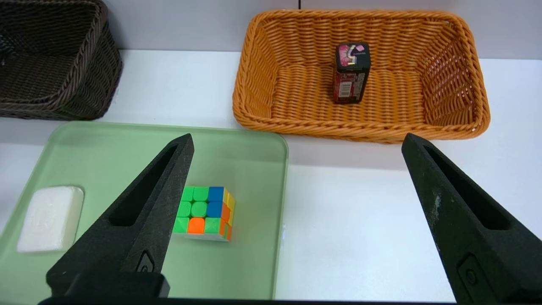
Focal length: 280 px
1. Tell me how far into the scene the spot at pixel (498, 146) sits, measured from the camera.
Looks like 0.379 metres.
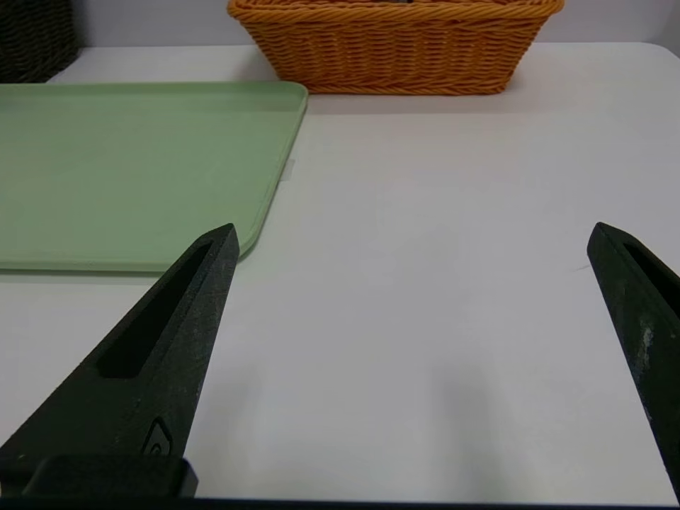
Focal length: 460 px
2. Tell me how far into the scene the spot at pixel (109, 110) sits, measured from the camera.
Looks like 0.456 metres.
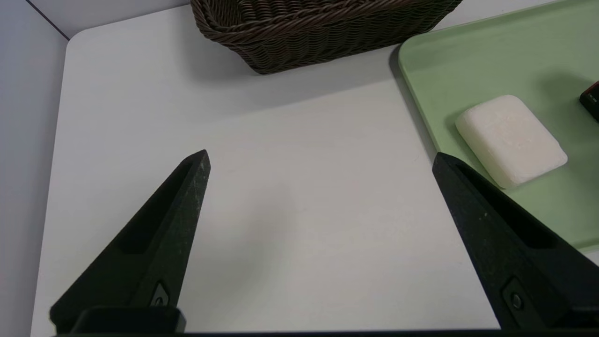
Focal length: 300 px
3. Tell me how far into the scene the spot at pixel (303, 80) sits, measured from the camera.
Looks like 0.366 metres.
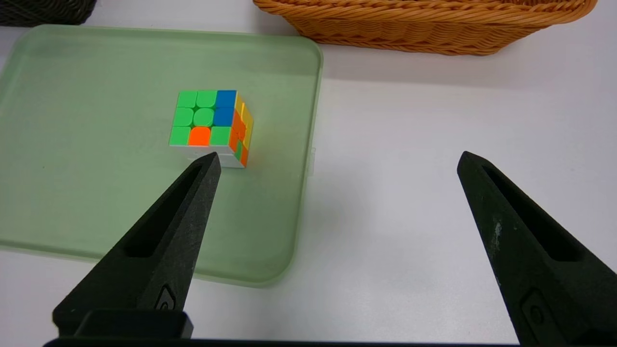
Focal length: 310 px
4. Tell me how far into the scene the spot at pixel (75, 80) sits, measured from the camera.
Looks like 0.375 metres.
